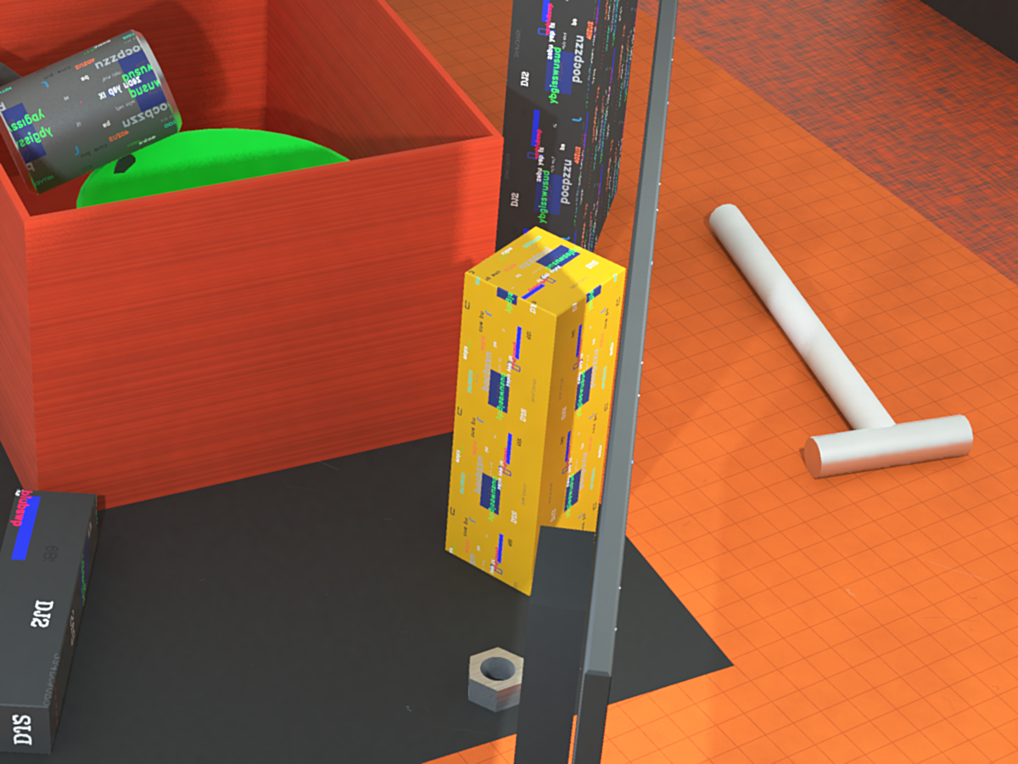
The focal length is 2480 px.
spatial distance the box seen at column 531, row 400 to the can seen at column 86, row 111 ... 38 cm
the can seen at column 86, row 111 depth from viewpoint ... 161 cm
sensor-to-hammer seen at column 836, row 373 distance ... 169 cm
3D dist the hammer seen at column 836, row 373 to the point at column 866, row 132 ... 226 cm
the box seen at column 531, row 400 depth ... 143 cm
